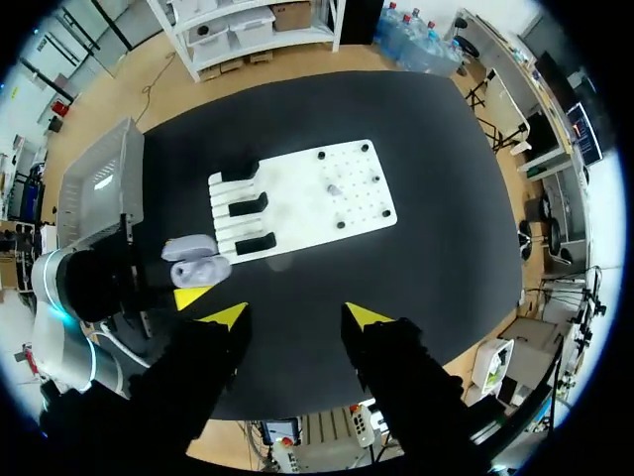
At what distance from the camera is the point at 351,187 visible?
331 mm

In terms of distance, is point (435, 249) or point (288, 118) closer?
point (435, 249)

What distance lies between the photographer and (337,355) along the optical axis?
1.021ft

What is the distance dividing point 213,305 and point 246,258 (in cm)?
10.5

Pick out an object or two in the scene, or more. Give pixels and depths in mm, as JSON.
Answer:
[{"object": "case", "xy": [195, 262], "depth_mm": 151}]

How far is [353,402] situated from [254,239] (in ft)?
1.19

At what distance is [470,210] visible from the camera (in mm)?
335

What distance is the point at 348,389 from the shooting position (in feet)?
0.99

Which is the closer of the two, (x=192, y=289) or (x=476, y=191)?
(x=192, y=289)

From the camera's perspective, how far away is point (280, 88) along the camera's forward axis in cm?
35.8

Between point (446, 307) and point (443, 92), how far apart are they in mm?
520

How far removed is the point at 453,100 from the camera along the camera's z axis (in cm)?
36.4

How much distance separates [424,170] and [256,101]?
35.7 centimetres

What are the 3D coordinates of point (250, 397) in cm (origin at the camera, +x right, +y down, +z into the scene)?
(-10.4, 31.7, 29.8)

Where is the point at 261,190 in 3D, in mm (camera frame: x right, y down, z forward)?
(-70, -66, 330)

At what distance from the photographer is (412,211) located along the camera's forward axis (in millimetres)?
334

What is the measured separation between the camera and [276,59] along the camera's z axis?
1213 mm

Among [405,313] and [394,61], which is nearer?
[405,313]
